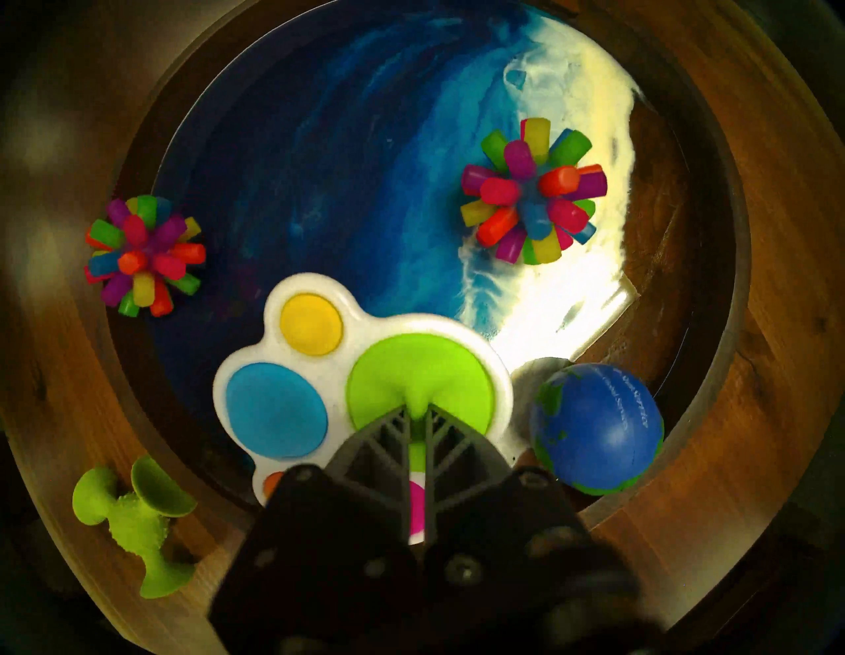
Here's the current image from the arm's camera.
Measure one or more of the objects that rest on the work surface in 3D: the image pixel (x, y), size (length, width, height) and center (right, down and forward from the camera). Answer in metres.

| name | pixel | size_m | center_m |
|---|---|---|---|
| colorful spiky ball | [536, 201] | [0.068, 0.058, 0.072] | [0.054, -0.063, 0.163] |

